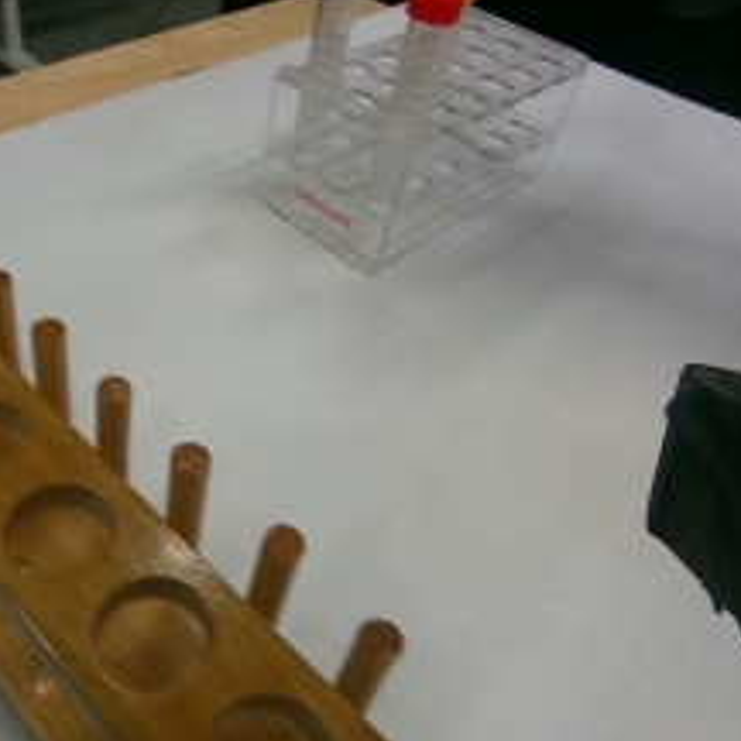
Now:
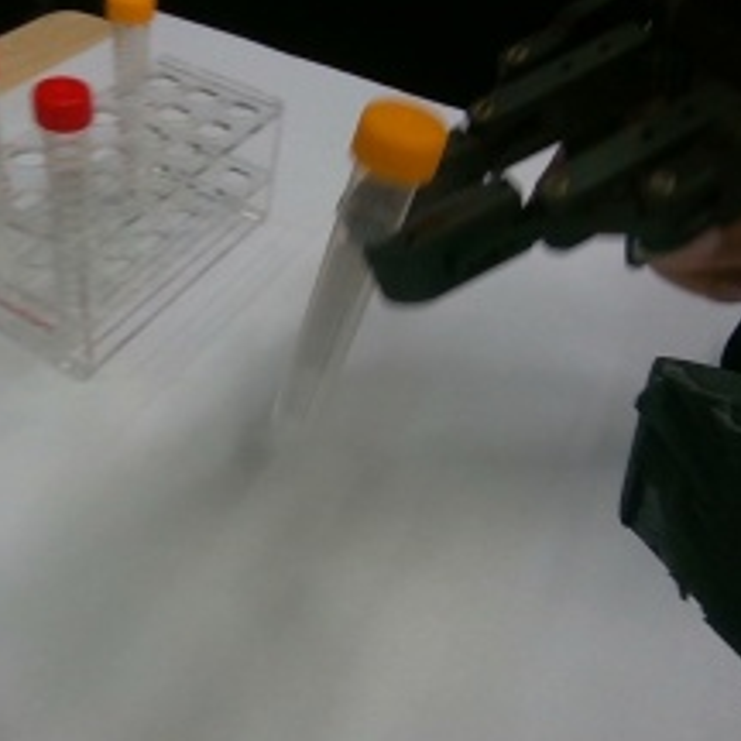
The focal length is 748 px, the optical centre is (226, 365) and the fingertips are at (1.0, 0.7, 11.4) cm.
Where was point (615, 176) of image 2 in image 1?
out of view
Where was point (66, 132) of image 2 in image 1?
[436, 24]
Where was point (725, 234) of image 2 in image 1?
out of view
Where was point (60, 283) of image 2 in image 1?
[373, 178]
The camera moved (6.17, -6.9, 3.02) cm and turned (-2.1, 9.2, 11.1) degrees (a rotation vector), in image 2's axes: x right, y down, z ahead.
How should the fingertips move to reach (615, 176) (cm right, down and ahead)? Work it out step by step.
Match in image 1: out of view, so can't triangulate
Depth ≈ 16.8 cm
Right of the camera = (x − centre x) × depth / focal length = (615 − 226) × 16.8 / 748 = 8.7 cm
Down from the camera = (y − centre y) × depth / focal length = (176 − 365) × 16.8 / 748 = -4.2 cm
Offset = (right, down, depth) − fingertips = (8.7, -4.2, 16.8) − (1.0, 0.7, 11.4) = (7.7, -4.9, 5.4) cm
Is that point where the fingertips would close? no
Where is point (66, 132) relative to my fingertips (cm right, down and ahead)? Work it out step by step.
Match in image 1: (436, 24)
Lens distortion: small
With the camera's turn undone = (436, 24) rotated by (2.1, -9.2, -11.1) degrees = (243, -23)
Parallax in x = 243 − 66 = 177 px
Pixels from centre = 243 − 226 = 17 px
Depth = (focal length × move right − pixels from centre × move ahead) / parallax = (748 × 6.17 − 17 × 3.02) / 177 = (4615.16 − 51.34) / 177 = 4563.82 / 177 = 25.8 cm
Right of the camera = (x − centre x) × depth / focal length = (66 − 226) × 25.8 / 748 = -5.5 cm
Down from the camera = (y − centre y) × depth / focal length = (132 − 365) × 25.8 / 748 = -8.0 cm
Offset = (right, down, depth) − fingertips = (-5.5, -8.0, 25.8) − (1.0, 0.7, 11.4) = (-6.5, -8.7, 14.4) cm
Is that point where the fingertips would close? no
